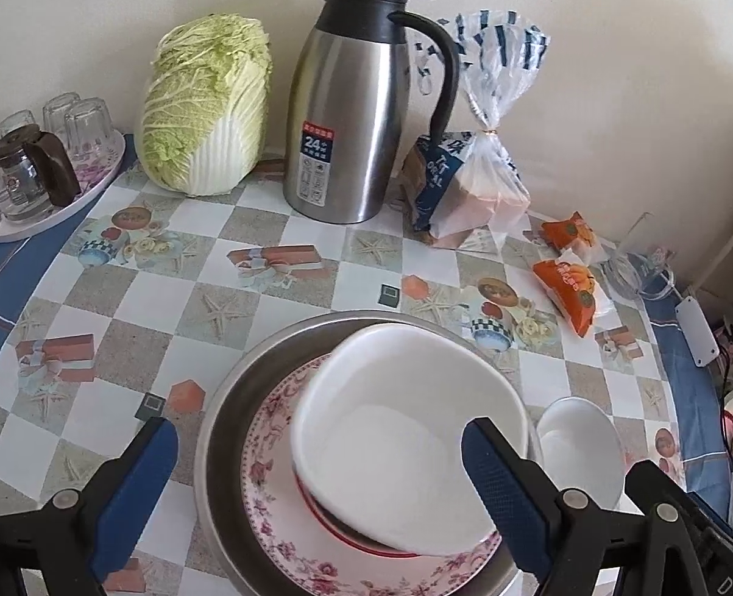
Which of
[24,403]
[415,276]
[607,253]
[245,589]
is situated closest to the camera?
[245,589]

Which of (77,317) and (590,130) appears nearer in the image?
(77,317)

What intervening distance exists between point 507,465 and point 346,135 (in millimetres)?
328

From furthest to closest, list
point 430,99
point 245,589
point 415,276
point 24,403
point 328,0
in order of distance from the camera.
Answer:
1. point 430,99
2. point 415,276
3. point 328,0
4. point 24,403
5. point 245,589

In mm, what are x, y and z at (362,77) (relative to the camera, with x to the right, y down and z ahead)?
(2, -205, 305)

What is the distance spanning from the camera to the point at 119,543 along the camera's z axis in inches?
2.28

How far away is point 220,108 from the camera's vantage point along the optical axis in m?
0.301

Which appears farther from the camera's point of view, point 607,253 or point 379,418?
point 607,253

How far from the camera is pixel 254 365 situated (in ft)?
0.776

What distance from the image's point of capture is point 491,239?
0.416 m

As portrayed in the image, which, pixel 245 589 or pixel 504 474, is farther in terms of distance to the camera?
pixel 245 589

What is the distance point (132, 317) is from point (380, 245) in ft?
0.878

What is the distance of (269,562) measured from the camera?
16.1cm

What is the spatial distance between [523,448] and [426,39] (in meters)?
0.359

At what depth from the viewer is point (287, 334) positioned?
254 millimetres

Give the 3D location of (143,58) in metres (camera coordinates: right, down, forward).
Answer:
(-0.298, -0.348, 0.378)

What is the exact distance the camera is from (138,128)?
1.014 feet

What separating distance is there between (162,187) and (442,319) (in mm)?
347

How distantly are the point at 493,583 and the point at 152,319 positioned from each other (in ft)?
1.116

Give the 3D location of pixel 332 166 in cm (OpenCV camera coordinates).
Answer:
(-3.2, -13.4, 36.5)

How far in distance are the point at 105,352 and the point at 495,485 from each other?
0.315 m

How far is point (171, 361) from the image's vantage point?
0.909 ft

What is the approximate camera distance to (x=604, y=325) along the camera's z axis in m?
0.423
